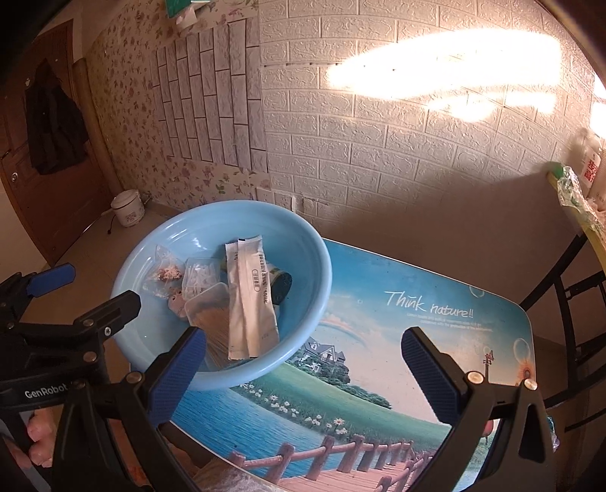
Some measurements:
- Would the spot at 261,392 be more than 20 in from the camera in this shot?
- No.
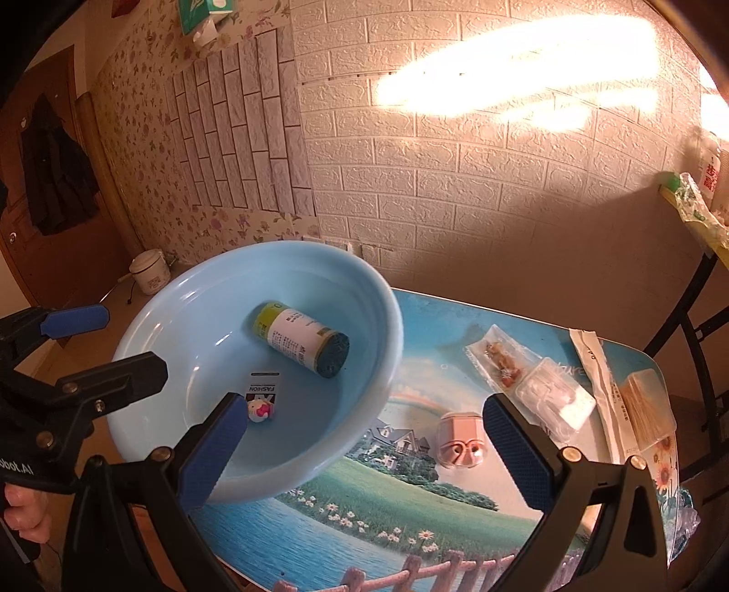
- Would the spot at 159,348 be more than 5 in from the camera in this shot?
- Yes.
